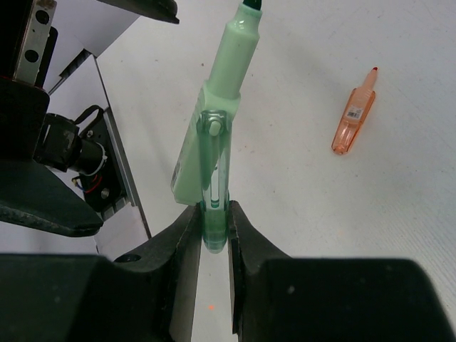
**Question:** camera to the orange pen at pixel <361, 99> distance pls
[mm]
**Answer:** About 329 mm

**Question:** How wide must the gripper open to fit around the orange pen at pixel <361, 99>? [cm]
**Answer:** About 2.5 cm

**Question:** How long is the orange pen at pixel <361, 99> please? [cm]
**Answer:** About 11.9 cm

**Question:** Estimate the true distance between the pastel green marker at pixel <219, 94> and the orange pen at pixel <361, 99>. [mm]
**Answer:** About 298 mm

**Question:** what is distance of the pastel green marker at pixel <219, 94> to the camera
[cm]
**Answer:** About 8.7 cm

